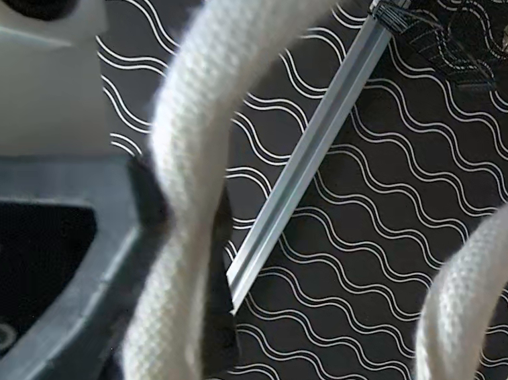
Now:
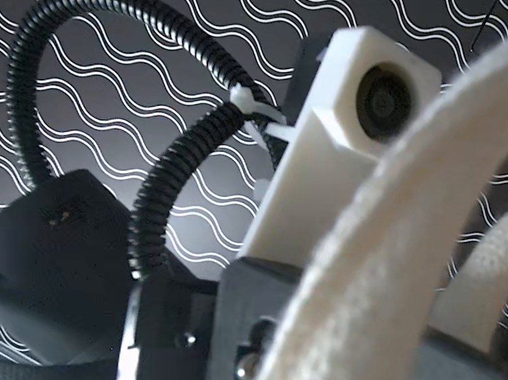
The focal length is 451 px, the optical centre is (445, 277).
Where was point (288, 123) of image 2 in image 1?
moved
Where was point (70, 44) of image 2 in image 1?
out of view
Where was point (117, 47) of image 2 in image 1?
out of view
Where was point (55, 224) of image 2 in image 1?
out of view
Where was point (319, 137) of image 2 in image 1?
moved
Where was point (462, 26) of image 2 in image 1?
out of view
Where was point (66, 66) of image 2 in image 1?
out of view
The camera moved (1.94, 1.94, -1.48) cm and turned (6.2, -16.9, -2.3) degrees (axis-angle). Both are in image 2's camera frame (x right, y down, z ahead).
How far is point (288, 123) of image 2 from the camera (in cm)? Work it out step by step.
In image 1: it moved, so can't triangulate
Depth: about 14.3 cm
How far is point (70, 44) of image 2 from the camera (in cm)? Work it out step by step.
In image 1: out of view, so can't triangulate
Depth: about 52.4 cm
